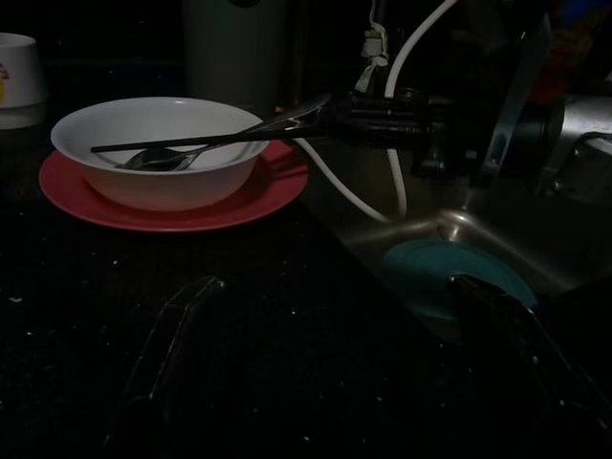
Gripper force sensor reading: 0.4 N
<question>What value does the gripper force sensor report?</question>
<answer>0.4 N</answer>
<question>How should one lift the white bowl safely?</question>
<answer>Grip it firmly by the rim and keep it level so that the utensils do not slide out.</answer>
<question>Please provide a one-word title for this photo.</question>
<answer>Kitchenware</answer>
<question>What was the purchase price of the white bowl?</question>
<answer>The photo cannot tell.</answer>
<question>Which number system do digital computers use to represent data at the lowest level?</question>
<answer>The binary system.</answer>
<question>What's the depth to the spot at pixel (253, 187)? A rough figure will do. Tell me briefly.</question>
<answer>Around 333 mm.</answer>
